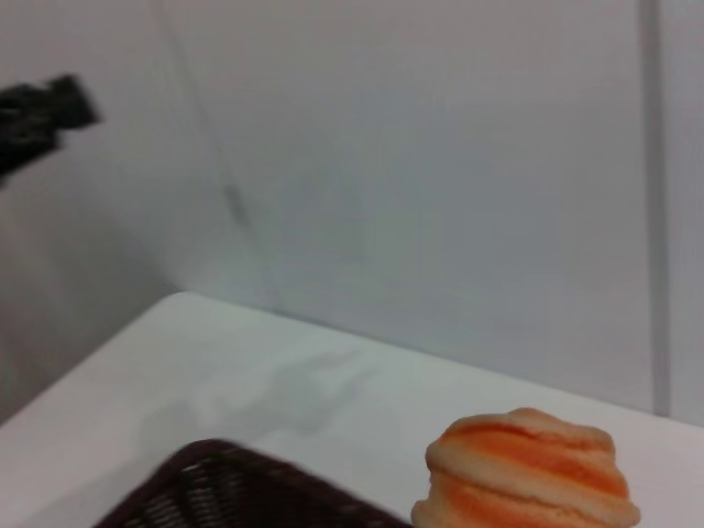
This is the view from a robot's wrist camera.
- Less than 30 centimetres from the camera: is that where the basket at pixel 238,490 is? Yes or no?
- No.
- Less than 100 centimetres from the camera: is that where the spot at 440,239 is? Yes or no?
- Yes.
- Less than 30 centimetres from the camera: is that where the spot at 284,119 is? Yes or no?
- No.
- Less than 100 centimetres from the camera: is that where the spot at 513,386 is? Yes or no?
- Yes.
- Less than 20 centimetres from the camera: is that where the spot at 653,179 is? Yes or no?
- No.
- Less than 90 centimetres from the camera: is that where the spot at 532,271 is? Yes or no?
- Yes.
